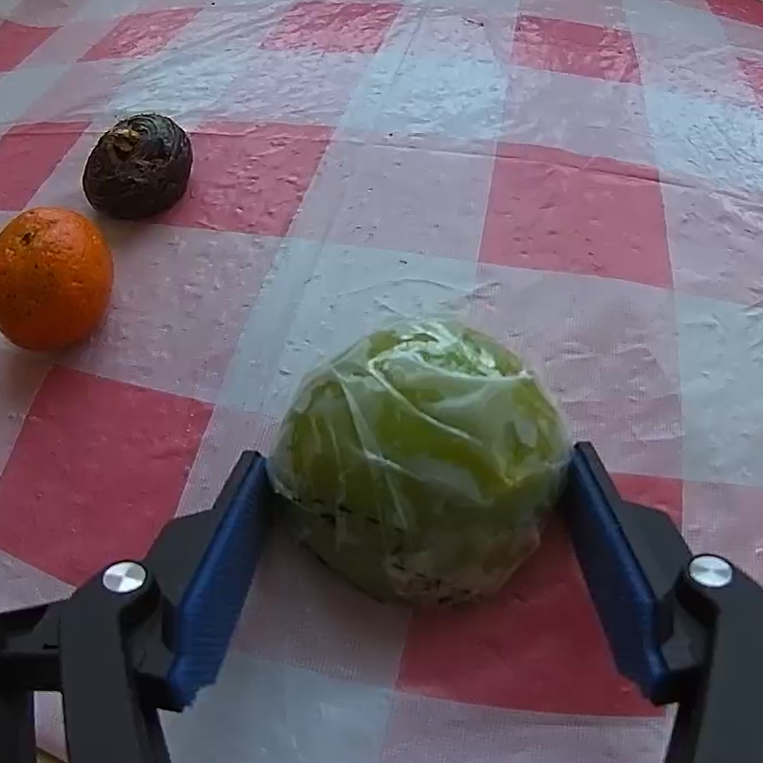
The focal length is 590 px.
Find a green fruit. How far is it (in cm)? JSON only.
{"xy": [418, 461], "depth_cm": 9.5}
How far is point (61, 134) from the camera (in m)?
0.213
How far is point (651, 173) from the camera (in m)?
0.185
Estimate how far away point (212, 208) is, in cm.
17.8
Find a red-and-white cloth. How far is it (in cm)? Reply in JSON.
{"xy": [619, 63], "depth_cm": 23.0}
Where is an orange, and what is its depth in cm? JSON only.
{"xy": [49, 269], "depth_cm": 12.9}
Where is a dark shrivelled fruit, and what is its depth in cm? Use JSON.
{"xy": [139, 161], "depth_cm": 16.6}
